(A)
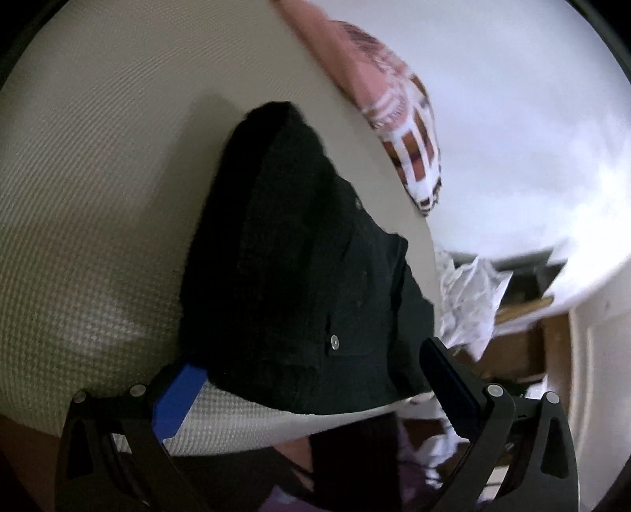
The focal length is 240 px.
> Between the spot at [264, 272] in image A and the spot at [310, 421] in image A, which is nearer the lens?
the spot at [264, 272] in image A
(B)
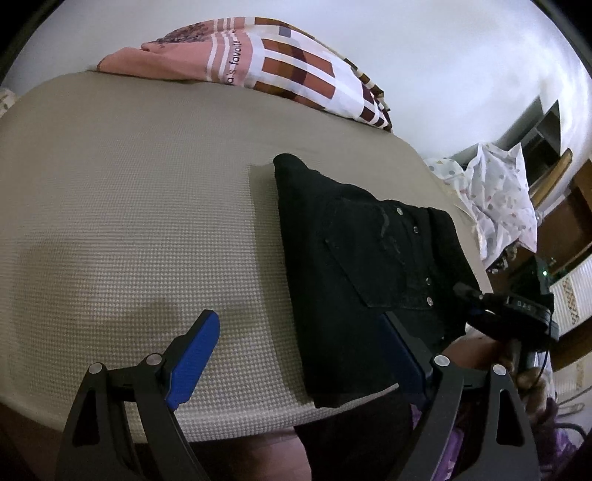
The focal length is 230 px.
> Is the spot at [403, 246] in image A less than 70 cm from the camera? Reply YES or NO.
YES
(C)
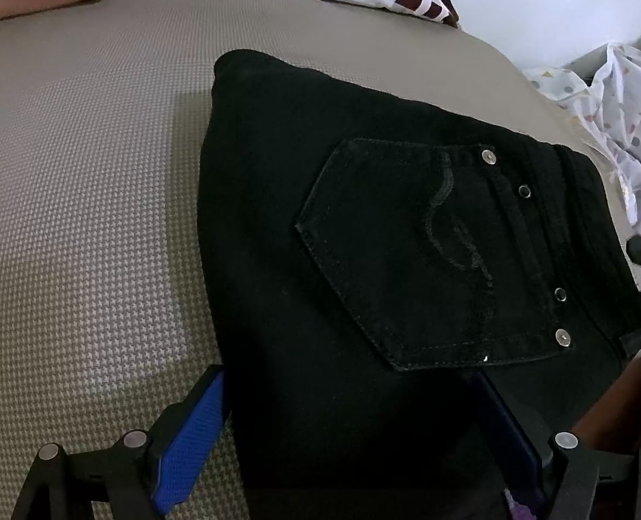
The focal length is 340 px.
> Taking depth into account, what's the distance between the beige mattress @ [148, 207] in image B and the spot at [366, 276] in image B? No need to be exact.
roughly 20 cm
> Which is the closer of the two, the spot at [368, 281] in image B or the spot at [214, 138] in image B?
the spot at [368, 281] in image B
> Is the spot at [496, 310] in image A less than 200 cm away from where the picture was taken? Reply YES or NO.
YES
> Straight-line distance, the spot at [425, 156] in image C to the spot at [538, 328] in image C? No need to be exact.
roughly 10 cm
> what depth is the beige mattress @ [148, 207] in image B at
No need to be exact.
roughly 17 cm
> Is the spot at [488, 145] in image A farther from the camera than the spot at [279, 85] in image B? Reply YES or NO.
YES
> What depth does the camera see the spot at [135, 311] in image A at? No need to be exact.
roughly 8 cm
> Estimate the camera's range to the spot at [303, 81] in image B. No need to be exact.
roughly 36 cm
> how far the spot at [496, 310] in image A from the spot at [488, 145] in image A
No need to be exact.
roughly 113 cm
